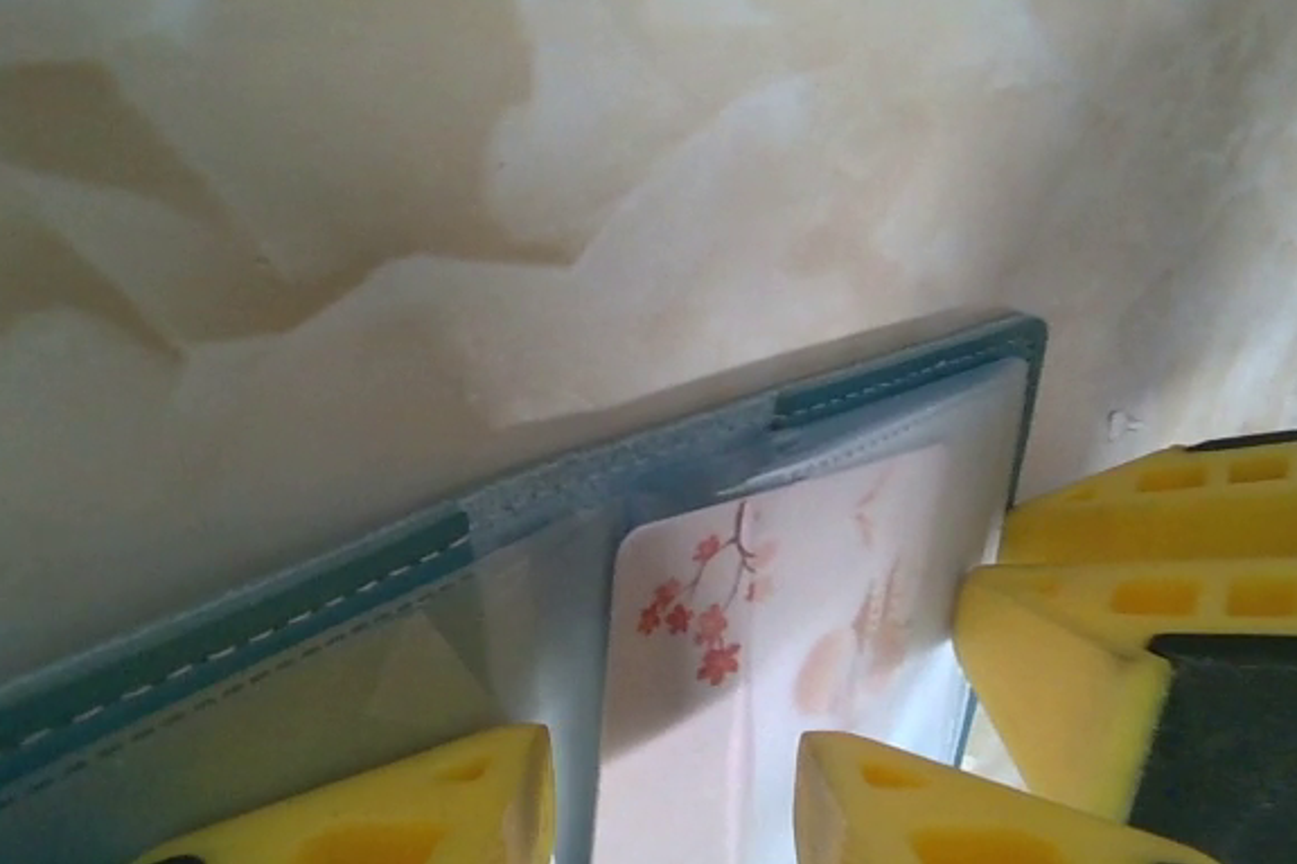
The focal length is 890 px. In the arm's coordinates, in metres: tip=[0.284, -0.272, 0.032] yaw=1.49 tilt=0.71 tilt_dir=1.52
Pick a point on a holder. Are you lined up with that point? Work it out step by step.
Holder: pixel (301, 621)
Going straight down, the gripper lands at: (651, 749)
Offset right in the image ≈ -0.029 m
Offset up in the image ≈ 0.024 m
Image right, in the arm's axes = (cos(yaw), sin(yaw)) = (cos(1.49), sin(1.49)) = (0.081, 0.997)
Image up, in the arm's axes = (-sin(yaw), cos(yaw)) = (-0.997, 0.081)
Move = offset right * image right + offset up * image up = -0.029 * (0.081, 0.997) + 0.024 * (-0.997, 0.081) = (-0.026, -0.027) m
Goal = tip + move = (0.284, -0.272) + (-0.026, -0.027) = (0.258, -0.299) m
Length of the move = sqrt((-0.026)^2 + (-0.027)^2) = 0.037 m
Lined up (within 0.02 m)? 0.037 >= 0.02, so no
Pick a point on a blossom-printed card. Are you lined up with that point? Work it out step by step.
Blossom-printed card: pixel (740, 644)
Going straight down, the gripper lands at: (651, 749)
Offset right in the image ≈ 0.013 m
Offset up in the image ≈ 0.008 m
Image right, in the arm's axes = (cos(yaw), sin(yaw)) = (cos(1.49), sin(1.49)) = (0.081, 0.997)
Image up, in the arm's axes = (-sin(yaw), cos(yaw)) = (-0.997, 0.081)
Move = offset right * image right + offset up * image up = 0.013 * (0.081, 0.997) + 0.008 * (-0.997, 0.081) = (-0.007, 0.014) m
Goal = tip + move = (0.284, -0.272) + (-0.007, 0.014) = (0.277, -0.258) m
Length of the move = sqrt((-0.007)^2 + 0.014^2) = 0.016 m
Lined up (within 0.02 m)? 0.016 < 0.02, so yes
